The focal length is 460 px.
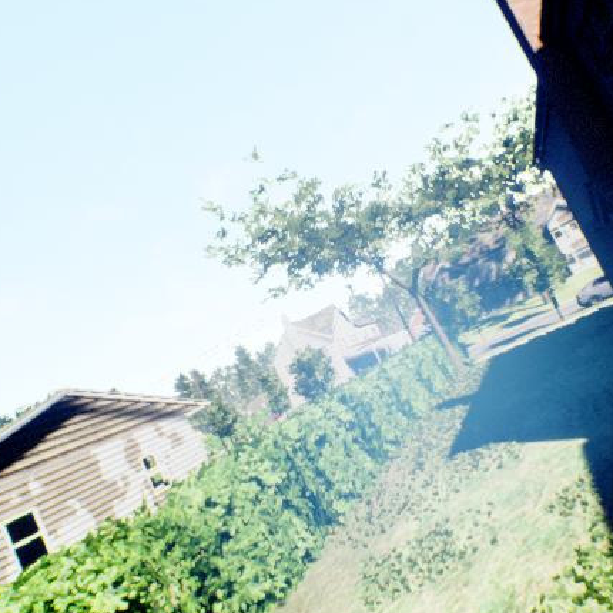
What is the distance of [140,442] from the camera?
710 inches

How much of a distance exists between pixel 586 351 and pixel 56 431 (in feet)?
55.8

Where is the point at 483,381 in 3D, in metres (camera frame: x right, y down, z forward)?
(6.95, 2.96, 17.05)

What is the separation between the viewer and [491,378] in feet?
56.0

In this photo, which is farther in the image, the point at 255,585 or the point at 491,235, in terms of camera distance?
the point at 491,235

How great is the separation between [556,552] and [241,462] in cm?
524

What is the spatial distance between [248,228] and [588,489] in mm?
20677

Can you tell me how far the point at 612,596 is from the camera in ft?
12.1

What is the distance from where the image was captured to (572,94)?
8.82 metres

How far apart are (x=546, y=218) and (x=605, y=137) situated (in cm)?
4939

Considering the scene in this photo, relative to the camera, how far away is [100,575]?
17.1 feet

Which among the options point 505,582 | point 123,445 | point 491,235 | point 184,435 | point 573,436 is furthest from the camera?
point 491,235

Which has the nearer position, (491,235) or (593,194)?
(593,194)

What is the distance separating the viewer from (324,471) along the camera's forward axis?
34.2ft

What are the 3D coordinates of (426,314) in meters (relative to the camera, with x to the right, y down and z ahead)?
(6.68, 0.51, 24.50)

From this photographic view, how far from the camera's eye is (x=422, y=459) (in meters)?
10.6

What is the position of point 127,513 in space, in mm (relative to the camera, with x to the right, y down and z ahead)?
(-6211, 7358, 16188)

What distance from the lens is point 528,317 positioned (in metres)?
42.6

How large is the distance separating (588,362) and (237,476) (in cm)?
944

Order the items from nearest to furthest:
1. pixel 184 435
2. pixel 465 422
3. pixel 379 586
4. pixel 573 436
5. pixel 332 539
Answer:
pixel 379 586, pixel 573 436, pixel 332 539, pixel 465 422, pixel 184 435

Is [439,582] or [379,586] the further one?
[379,586]

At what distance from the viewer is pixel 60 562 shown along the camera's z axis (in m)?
6.41

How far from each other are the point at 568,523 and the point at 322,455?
218 inches
